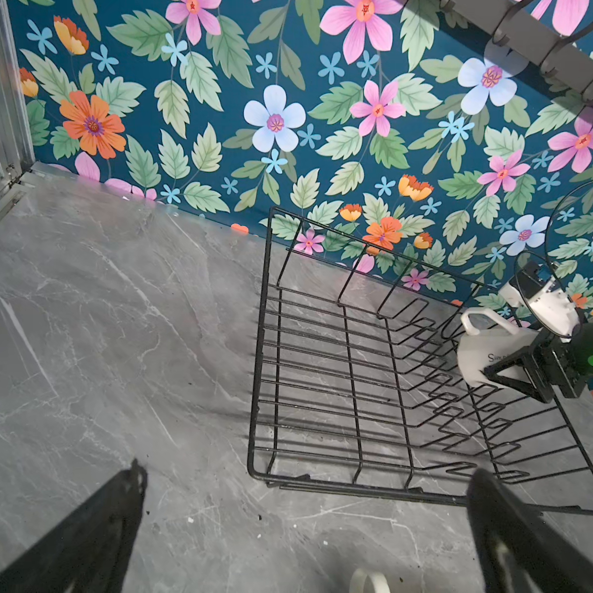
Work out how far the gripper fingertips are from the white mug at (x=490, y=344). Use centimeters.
43.8 centimeters.
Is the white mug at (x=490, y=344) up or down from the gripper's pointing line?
Down.
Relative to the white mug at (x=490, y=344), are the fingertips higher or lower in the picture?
Lower.
